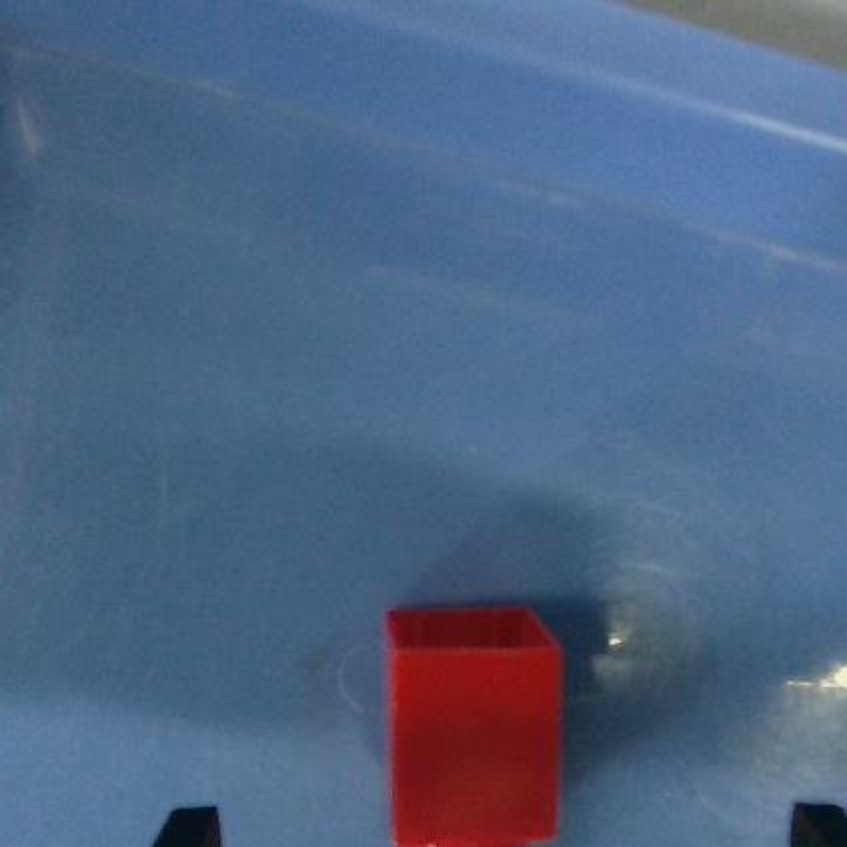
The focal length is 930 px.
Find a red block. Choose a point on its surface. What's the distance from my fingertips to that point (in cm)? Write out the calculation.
Where the fingertips would meet: pixel (509, 816), depth ≈ 16.0 cm
Red block: pixel (475, 675), depth ≈ 17.3 cm
Ahead = object depth − fingertip depth = 17.3 − 16.0 = 1.3 cm
Right of the fingertips ≈ -0.5 cm
Down from the fingertips ≈ -2.2 cm
Total distance = √(ahead² + right² + down²) = √(1.3² + (-0.5)² + (-2.2)²) = 2.6 cm
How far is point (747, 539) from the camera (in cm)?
20.7
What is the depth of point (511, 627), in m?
0.195
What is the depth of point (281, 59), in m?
0.175
